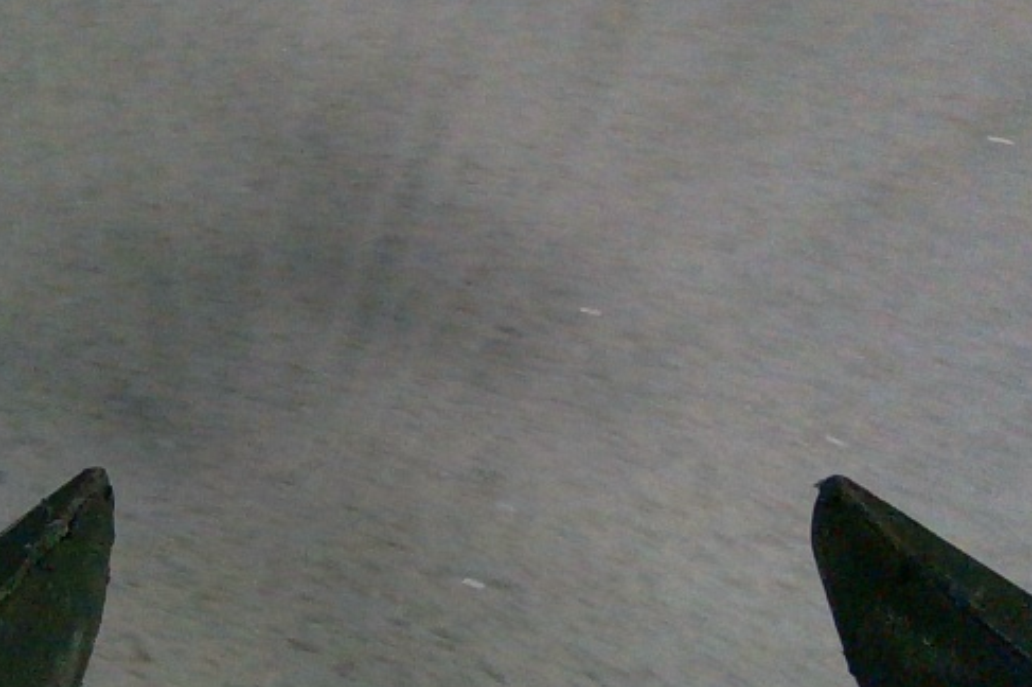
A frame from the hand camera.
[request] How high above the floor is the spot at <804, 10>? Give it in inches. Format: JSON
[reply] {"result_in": 0.0}
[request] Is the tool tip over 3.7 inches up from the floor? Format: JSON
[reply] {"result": true}
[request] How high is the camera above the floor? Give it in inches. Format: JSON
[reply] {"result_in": 11.0}
